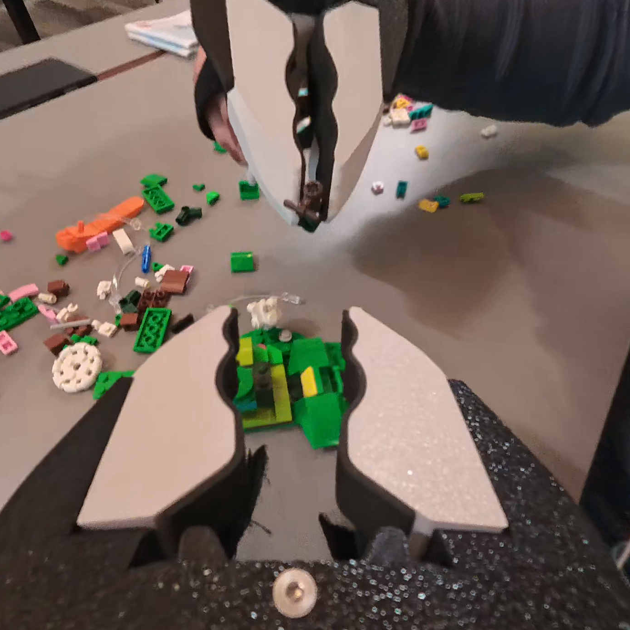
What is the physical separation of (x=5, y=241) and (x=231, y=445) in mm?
308

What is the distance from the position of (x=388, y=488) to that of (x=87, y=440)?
61 millimetres

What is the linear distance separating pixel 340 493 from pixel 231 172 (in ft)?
1.050

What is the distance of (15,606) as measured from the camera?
1.80 inches

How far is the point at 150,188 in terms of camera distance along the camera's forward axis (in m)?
0.310

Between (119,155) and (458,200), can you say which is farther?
(119,155)

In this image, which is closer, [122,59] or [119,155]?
[119,155]

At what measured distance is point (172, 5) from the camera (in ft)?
2.045

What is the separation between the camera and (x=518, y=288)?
0.263 m

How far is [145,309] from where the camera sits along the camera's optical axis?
0.234 m

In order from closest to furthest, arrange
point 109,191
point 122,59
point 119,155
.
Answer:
point 109,191, point 119,155, point 122,59

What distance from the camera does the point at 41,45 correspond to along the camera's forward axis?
509 millimetres

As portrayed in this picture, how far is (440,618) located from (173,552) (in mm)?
45

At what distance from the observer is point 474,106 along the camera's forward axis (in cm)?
29.0

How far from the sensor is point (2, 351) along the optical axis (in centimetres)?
21.1

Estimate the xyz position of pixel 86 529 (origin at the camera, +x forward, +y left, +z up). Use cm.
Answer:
(5.6, 3.8, -3.6)

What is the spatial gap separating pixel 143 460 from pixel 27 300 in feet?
0.752

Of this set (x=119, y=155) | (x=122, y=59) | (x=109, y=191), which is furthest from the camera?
(x=122, y=59)

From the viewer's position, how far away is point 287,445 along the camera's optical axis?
7.34 inches

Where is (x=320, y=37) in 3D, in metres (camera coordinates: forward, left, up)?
(0.158, -0.002, 0.111)

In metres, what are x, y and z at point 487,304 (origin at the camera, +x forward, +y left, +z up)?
(0.253, -0.113, 0.004)

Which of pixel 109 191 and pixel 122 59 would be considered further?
pixel 122 59

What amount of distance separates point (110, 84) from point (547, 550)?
1.864ft
